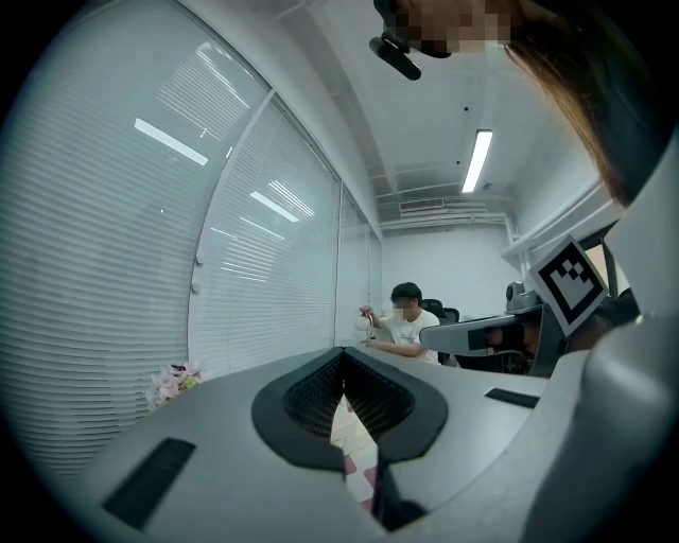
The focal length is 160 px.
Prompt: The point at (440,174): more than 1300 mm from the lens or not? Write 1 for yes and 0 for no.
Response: 1

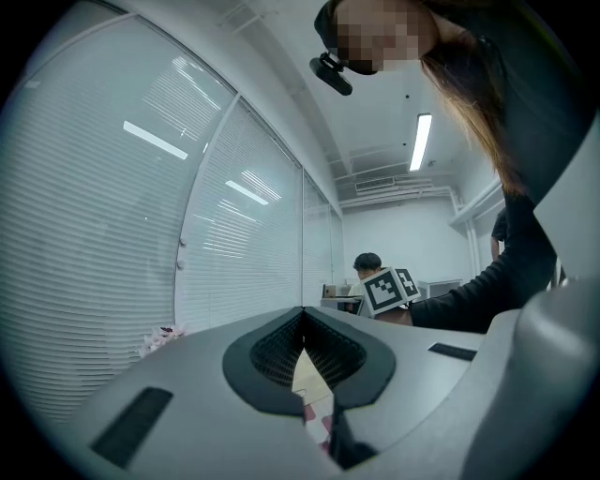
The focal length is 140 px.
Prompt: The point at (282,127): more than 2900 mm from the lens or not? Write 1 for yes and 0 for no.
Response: 0

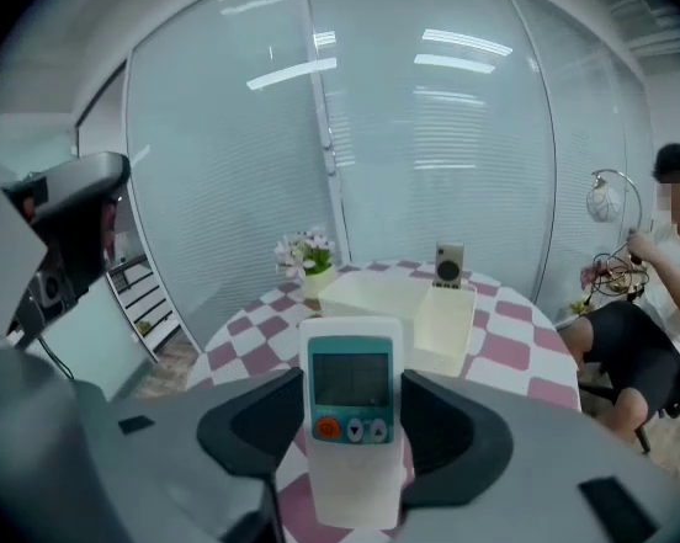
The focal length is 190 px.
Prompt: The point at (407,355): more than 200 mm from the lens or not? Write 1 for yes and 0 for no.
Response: 1

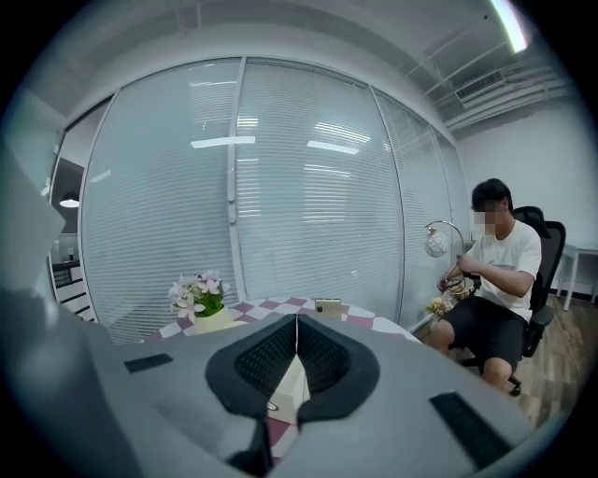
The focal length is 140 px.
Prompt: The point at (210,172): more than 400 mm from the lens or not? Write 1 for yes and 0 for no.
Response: 1

